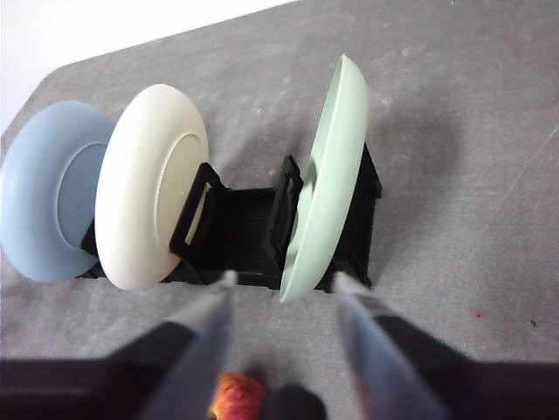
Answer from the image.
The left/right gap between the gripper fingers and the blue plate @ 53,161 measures 0.212 meters to the left.
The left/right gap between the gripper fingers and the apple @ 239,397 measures 0.033 meters to the left.
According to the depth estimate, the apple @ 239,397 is 0.286 meters from the camera.
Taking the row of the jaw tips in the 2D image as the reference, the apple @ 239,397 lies below it.
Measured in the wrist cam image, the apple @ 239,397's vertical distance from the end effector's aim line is 0.158 meters down.
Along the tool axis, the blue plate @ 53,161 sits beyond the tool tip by 0.239 meters.
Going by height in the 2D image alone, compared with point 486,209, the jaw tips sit lower.
